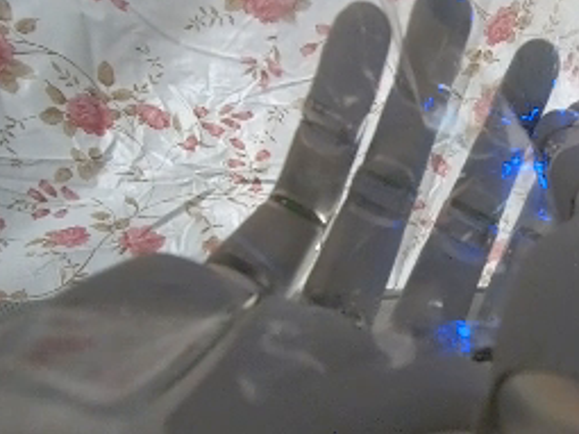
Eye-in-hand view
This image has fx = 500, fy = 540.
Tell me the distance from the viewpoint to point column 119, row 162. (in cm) Its depth is about 73.4 centimeters.
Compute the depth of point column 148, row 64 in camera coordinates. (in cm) Approximately 64.1 centimeters.
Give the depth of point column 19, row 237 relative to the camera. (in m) About 0.806 meters from the camera.
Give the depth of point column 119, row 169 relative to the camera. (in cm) About 74.2 centimeters from the camera.
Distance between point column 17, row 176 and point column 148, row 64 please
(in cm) About 21.8 centimeters, straight-line.
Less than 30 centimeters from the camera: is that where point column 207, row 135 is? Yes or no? no
